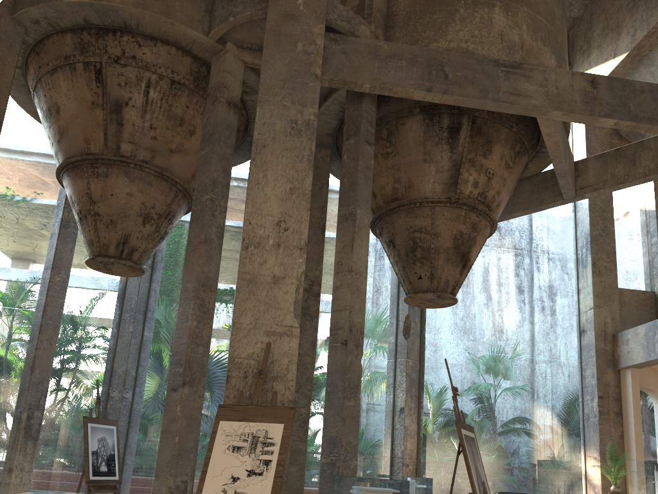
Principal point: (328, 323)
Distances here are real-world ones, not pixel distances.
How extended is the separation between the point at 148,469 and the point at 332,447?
107 ft

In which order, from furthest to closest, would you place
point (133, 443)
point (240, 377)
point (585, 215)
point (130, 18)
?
point (133, 443) → point (585, 215) → point (130, 18) → point (240, 377)

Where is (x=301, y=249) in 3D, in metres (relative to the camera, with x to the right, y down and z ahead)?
(-0.26, -0.71, 5.43)

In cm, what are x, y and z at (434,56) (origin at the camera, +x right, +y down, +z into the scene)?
(135, -340, 719)

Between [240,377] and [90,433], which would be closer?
[240,377]

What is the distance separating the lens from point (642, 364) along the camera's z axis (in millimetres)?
10548

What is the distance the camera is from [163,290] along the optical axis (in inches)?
1701

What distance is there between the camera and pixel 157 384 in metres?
37.8

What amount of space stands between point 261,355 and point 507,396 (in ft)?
159

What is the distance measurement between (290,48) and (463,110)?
2.98 metres

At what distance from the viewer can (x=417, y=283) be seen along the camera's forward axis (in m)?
8.46

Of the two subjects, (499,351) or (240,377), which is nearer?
(240,377)

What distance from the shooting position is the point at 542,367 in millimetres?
51557

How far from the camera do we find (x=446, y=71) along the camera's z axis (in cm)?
717

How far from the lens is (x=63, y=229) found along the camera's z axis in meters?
9.59

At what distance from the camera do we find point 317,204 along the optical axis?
370 inches

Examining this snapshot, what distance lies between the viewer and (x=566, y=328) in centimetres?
5260

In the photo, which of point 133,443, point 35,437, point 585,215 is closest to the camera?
point 35,437

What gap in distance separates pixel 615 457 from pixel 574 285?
48046 mm

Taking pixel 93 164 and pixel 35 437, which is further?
pixel 35 437

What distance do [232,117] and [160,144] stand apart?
3.72ft

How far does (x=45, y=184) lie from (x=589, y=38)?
41.5m

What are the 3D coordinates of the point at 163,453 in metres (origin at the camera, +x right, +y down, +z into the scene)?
(-1.85, 1.45, 6.31)
